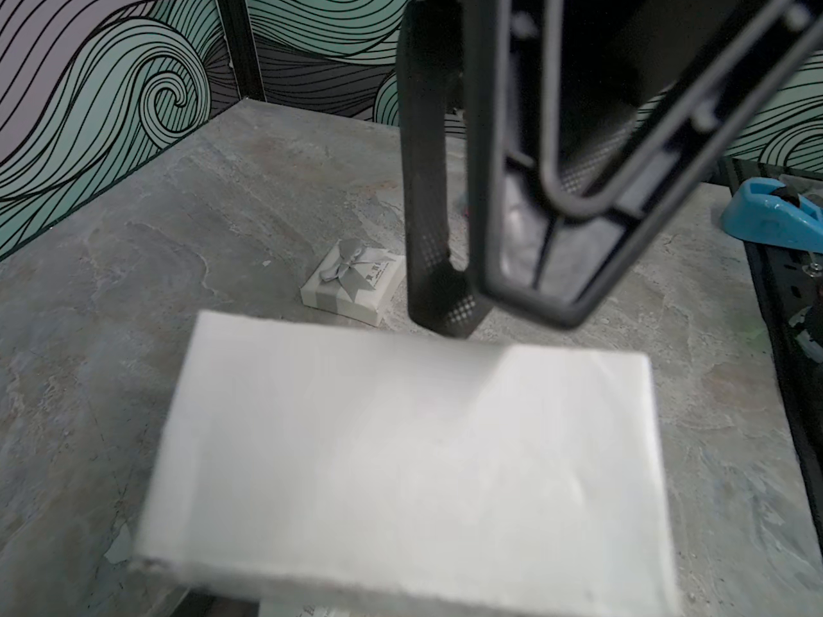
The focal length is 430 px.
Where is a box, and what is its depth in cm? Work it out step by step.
Pixel: (350, 287)
Opposite edges: (318, 268), (393, 294)
Size in the image = sqrt((393 - 318)^2 + (294 - 268)^2) = 79 px
True size ≈ 7.4 cm
Distance = focal length * true size / size in the image = 430 * 7.4 / 79 = 40.3 cm
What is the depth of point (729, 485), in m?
0.286
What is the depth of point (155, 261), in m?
0.441
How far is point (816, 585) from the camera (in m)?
0.248
